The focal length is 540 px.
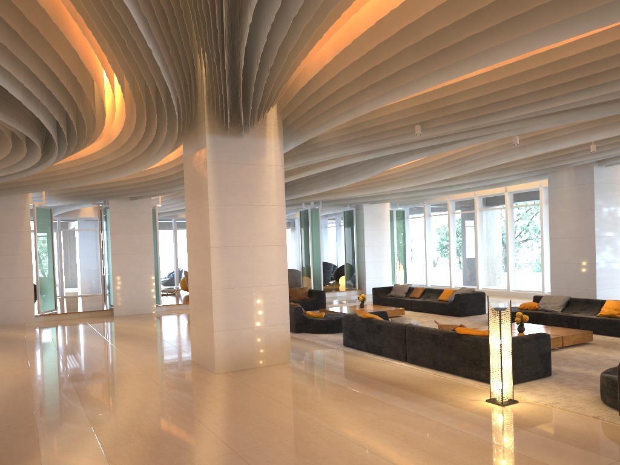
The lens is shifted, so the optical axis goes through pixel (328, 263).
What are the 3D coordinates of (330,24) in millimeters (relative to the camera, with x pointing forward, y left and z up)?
(5175, -16, 2303)

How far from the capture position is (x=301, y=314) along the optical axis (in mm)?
11495

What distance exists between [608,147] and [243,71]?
289 inches

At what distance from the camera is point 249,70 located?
683 centimetres

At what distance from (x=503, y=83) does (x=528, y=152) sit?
4.26 metres

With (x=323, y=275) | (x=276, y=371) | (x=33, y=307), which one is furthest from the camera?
(x=323, y=275)

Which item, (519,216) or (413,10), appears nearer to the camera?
(413,10)

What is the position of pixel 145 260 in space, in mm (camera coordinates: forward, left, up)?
(16677, 5702, 107)

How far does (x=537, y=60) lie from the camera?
20.6ft

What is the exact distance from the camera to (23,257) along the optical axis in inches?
602

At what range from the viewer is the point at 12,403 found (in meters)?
6.68

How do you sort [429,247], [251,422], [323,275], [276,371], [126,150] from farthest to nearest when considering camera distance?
[323,275]
[429,247]
[126,150]
[276,371]
[251,422]

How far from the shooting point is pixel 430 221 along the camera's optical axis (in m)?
21.5

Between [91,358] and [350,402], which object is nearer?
[350,402]

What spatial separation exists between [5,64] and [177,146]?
4.73m

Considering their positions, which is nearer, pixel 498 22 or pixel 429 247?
pixel 498 22

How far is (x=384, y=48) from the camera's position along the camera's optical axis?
5654 millimetres

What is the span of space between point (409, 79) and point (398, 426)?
3.68m

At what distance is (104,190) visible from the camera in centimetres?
1541

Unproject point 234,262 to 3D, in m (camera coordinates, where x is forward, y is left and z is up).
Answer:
(8.08, 1.42, 0.02)

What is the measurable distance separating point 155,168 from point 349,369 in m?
8.04

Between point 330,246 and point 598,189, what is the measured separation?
669 inches

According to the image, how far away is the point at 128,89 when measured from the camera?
9.07 m
